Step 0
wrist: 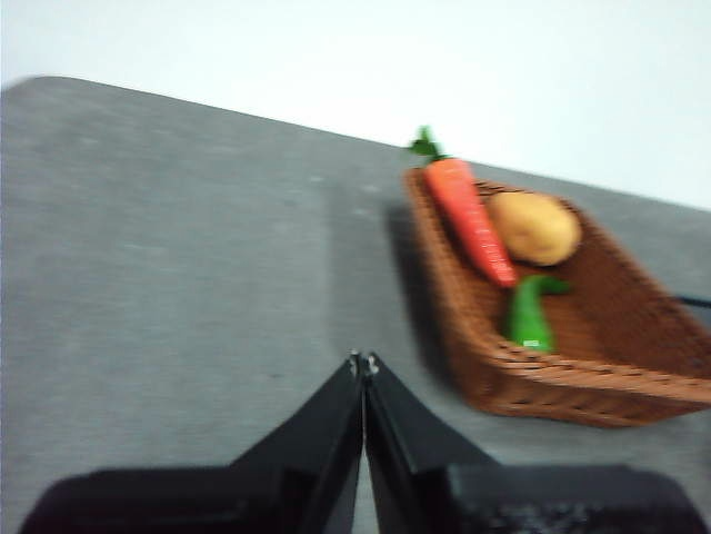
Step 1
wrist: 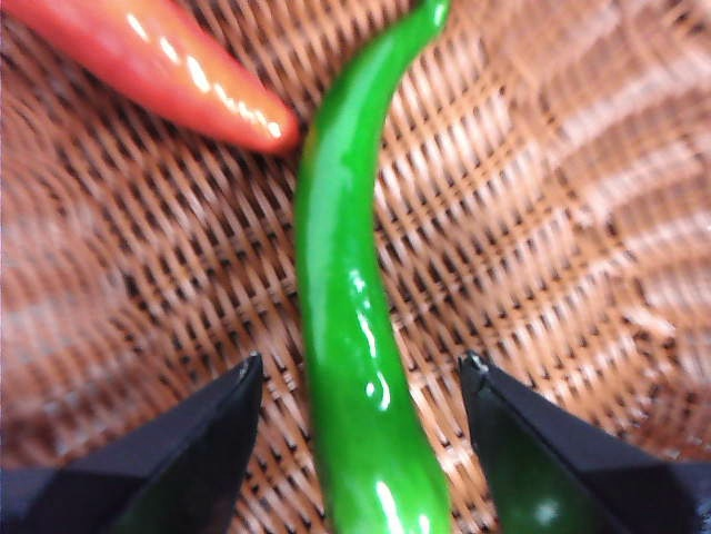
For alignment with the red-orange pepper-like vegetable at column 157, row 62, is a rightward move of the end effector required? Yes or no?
No.
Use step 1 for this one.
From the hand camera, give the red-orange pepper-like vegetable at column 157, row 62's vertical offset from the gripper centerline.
Up: 8 cm.
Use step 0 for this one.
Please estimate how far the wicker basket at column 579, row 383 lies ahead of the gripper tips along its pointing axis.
11 cm.
